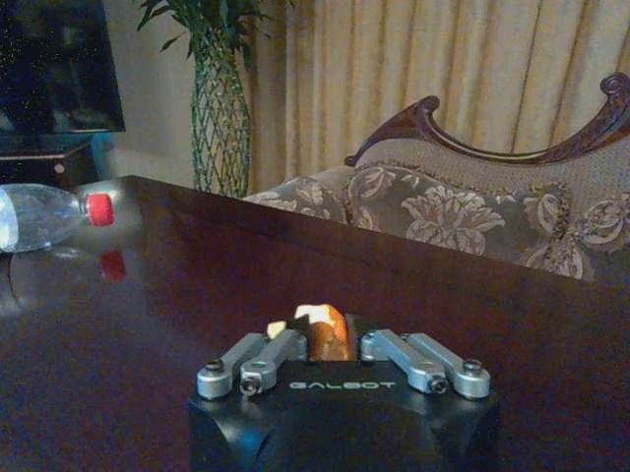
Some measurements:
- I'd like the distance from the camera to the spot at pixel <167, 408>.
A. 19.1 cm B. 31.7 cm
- A. 19.1 cm
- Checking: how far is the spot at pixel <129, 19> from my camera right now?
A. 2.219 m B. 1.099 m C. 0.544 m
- A. 2.219 m
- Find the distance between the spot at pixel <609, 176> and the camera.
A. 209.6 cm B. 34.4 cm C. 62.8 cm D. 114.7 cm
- D. 114.7 cm
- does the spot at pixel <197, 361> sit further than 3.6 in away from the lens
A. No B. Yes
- B. Yes
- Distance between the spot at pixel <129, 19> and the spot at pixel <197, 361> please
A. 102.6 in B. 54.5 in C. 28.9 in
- A. 102.6 in
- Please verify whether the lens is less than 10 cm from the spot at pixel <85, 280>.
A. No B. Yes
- A. No
